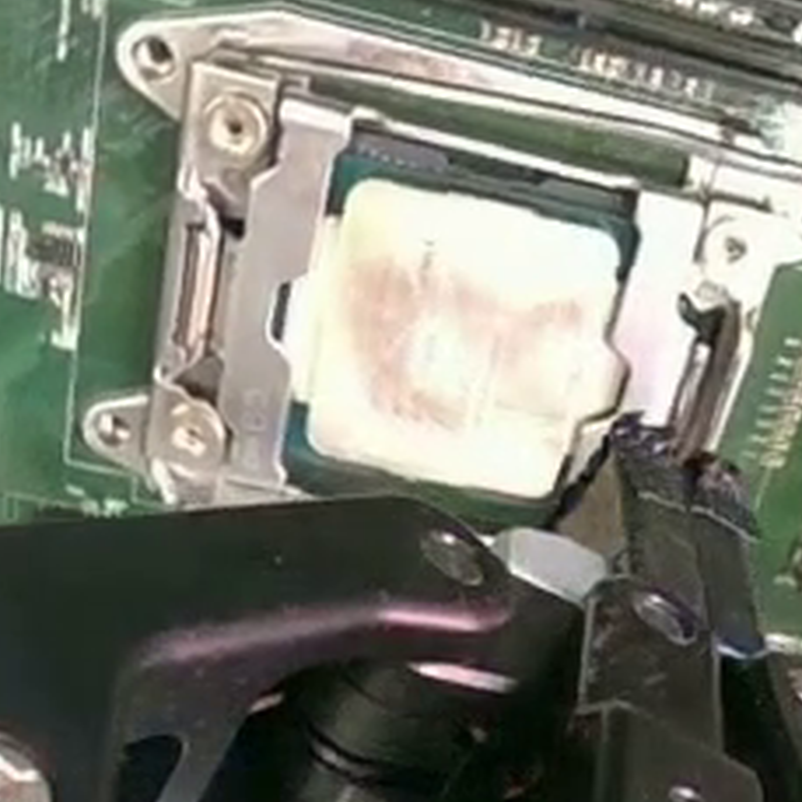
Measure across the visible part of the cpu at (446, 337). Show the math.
Physical span ≈ 4.8 cm
Opposite edges: (291, 309), (622, 369)
Span in pixels = √((622 - 291)² + (369 - 309)²) = 336 px
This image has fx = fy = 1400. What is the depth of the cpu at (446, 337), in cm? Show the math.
Depth = focal length · physical span / span in pixels = 1400 · 4.8 / 336 = 20.0 cm
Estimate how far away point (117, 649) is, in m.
0.08
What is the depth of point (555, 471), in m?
0.21
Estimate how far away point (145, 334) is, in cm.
20.4
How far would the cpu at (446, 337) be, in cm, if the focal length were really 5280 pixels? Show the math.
Depth = focal length · physical span / span in pixels = 5280 · 4.8 / 336 = 75.4 cm
